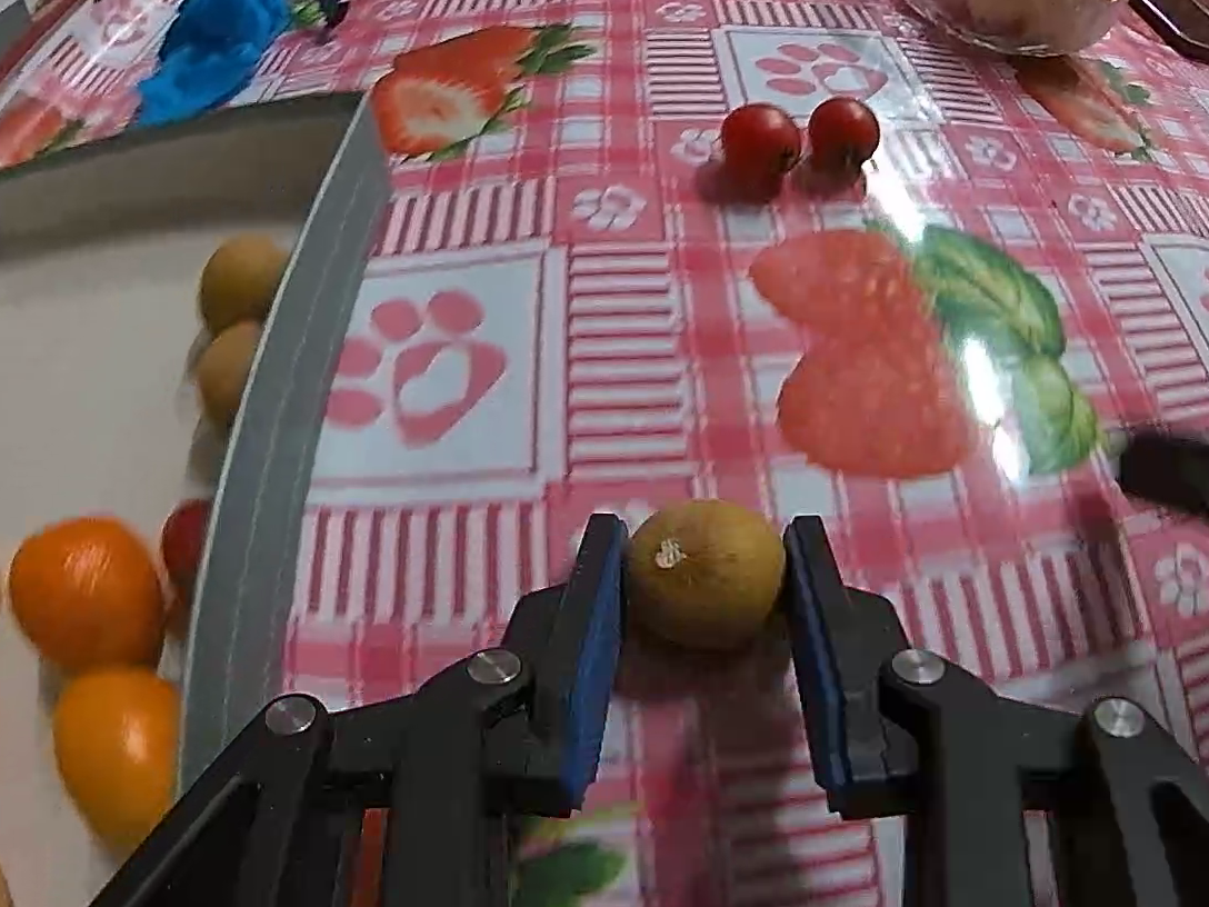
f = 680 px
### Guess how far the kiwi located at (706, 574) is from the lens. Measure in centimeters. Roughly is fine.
Approximately 10 cm.

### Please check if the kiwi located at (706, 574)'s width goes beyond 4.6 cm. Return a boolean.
False

